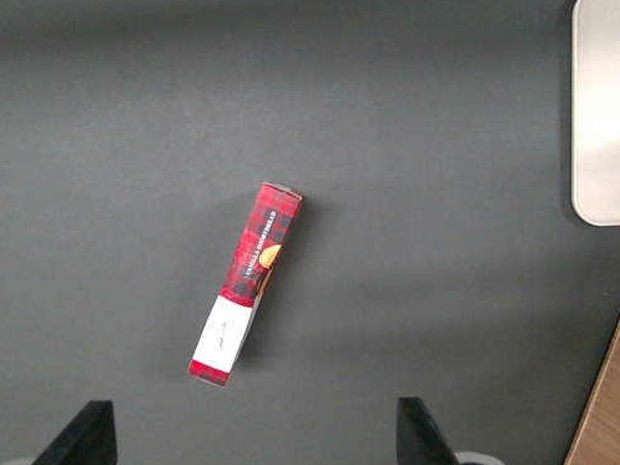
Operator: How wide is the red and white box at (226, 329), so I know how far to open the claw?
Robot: 40 mm.
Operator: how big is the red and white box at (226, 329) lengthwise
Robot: 215 mm.
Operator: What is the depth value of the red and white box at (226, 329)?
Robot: 490 mm.
